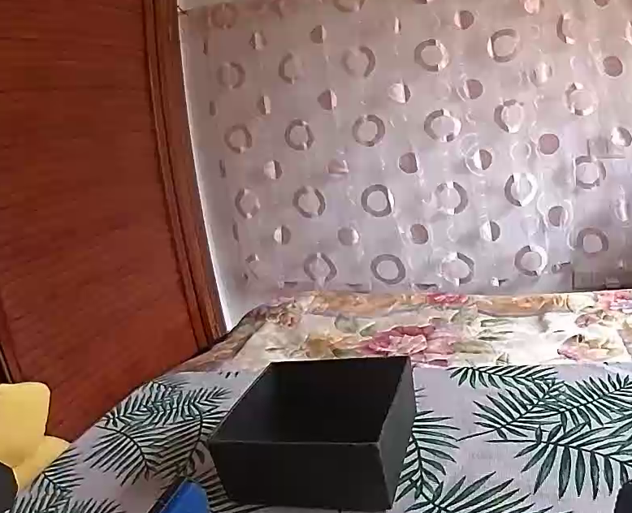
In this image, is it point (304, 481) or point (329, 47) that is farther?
point (329, 47)

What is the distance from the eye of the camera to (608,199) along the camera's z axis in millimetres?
1875

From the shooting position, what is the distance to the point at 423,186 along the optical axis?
216.1 cm

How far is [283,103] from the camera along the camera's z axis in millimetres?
2291

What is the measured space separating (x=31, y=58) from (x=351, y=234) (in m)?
1.637

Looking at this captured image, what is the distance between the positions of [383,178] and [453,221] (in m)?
0.363

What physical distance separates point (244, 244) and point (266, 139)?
1.760 ft

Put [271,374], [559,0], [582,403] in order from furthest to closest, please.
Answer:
[559,0]
[271,374]
[582,403]

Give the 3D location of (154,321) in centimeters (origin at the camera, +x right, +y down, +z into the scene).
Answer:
(-46.2, 16.7, 136.3)

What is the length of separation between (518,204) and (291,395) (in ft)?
6.141

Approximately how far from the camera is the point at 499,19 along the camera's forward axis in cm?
188.2

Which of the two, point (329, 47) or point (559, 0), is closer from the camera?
point (559, 0)

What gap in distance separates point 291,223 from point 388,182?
511 millimetres

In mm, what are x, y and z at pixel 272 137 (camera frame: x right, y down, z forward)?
(-219, -569, 2345)

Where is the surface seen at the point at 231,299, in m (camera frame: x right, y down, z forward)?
(-0.443, 0.213, 2.601)

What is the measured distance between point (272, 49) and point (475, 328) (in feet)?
5.456

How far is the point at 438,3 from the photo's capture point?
1956mm

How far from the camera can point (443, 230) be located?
2177 mm

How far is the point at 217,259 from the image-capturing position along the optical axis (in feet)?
8.469

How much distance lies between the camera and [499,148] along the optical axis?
201.6 cm

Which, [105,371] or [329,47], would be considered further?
[329,47]

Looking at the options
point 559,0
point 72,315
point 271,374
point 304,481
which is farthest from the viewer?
point 559,0

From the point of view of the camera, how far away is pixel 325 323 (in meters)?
1.482
